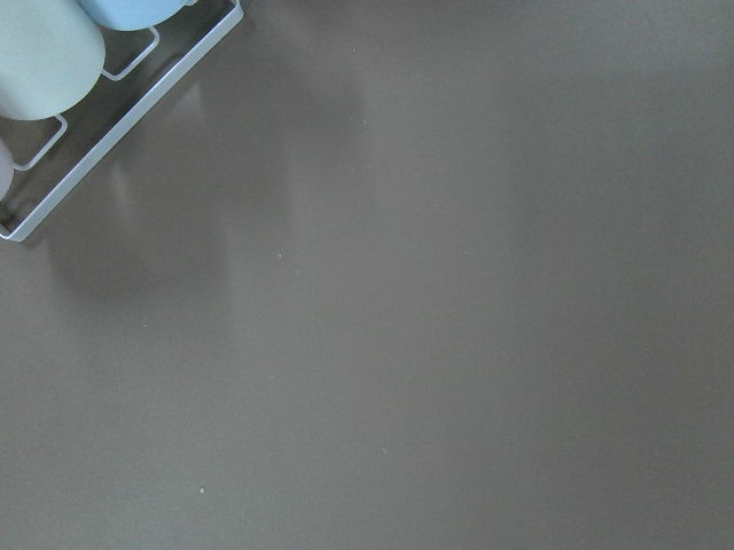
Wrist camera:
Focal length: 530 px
**Question:** Depth reading at the spot at (x=541, y=400)? (Unit: cm) Round it.
**Answer:** 34 cm

**Question:** How much is the distance from the spot at (x=553, y=56) to the spot at (x=469, y=369)? (Unit: cm) Round it.
**Answer:** 21 cm

**Question:** From the spot at (x=541, y=400), how far is the spot at (x=328, y=494)? (Unit: cm) Round it.
**Answer:** 15 cm

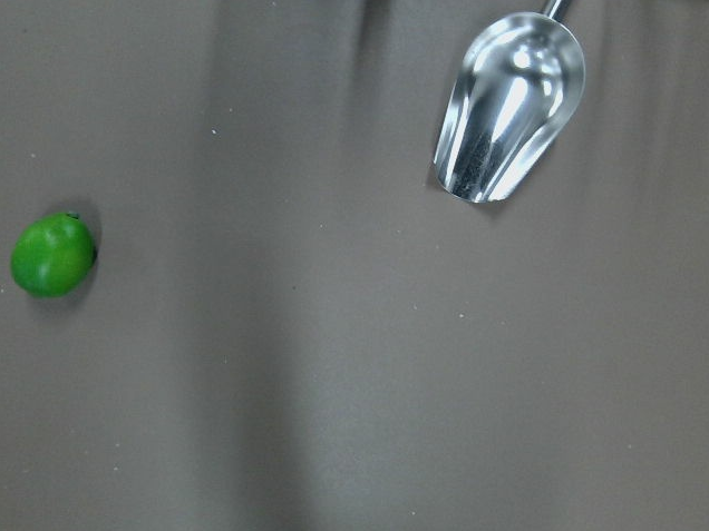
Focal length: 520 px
**Question:** Depth reading at the spot at (x=356, y=460)? (Unit: cm) Round it.
**Answer:** 45 cm

**Question:** How much is the distance from the spot at (x=175, y=500) to the spot at (x=426, y=52)? (Unit: cm) Round it.
**Answer:** 44 cm

**Question:** From the spot at (x=356, y=460), how far is the spot at (x=293, y=47)? (Unit: cm) Round it.
**Answer:** 36 cm

